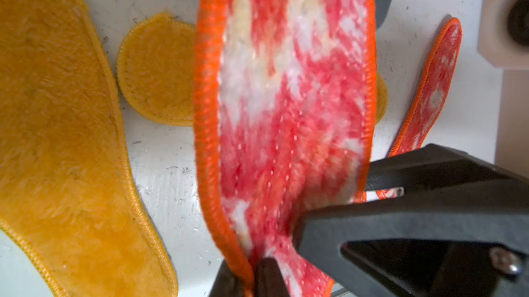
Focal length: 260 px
Q1. The gripper should point straight at the yellow insole at pixel column 157, row 47. How far must it move in each in-plane direction?
A1. 5.4 cm to the left, 5.9 cm up

Q2. From this vantage point, how far off is the yellow insole at pixel column 157, row 47?
A2. Approx. 15.2 cm

